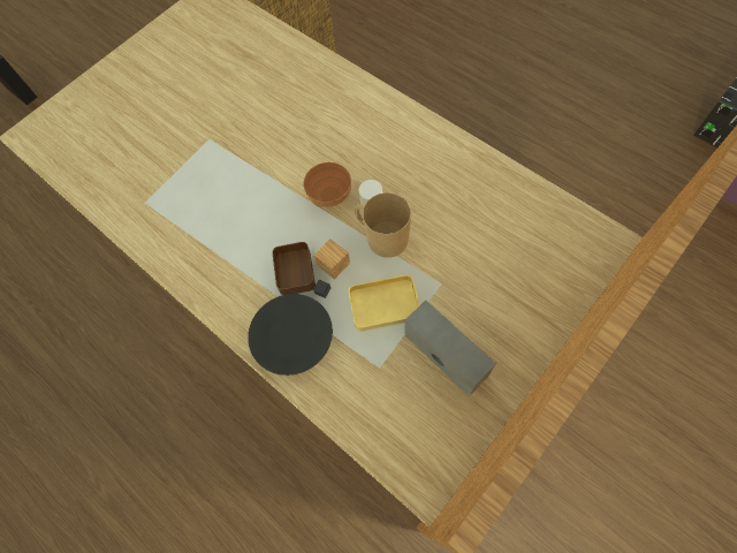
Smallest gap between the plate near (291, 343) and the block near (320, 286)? 1.6cm.
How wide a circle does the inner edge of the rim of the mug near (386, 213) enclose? 9.1cm.
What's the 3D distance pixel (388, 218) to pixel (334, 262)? 16.2cm.
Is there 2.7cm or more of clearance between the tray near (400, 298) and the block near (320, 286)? Yep.
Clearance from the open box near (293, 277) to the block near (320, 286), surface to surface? 0.7cm.
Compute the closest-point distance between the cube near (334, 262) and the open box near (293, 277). 1.0cm.
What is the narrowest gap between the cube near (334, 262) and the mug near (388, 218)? 5.0cm.
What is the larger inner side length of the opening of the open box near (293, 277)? 9.6cm.
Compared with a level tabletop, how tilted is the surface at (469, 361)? 0°.
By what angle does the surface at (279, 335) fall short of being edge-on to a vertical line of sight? 90°.
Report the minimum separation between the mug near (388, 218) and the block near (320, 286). 11.7cm.
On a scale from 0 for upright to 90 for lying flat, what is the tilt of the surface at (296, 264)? 90°.
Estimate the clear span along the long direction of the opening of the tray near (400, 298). 12.7cm.
